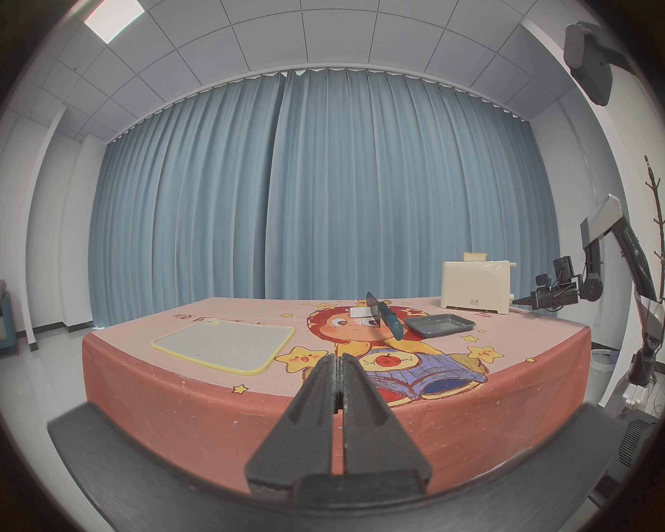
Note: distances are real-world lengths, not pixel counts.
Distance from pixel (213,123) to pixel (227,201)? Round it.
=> 89 cm.
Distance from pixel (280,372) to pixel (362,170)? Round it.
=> 138 cm.
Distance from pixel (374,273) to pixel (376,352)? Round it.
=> 97 cm.
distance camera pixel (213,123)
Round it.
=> 122 cm.
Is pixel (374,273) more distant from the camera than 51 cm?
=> Yes.
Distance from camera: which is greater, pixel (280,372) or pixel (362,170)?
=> Pixel (362,170).
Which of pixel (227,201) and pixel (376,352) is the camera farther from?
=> Pixel (227,201).
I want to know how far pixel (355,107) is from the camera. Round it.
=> 126 cm.
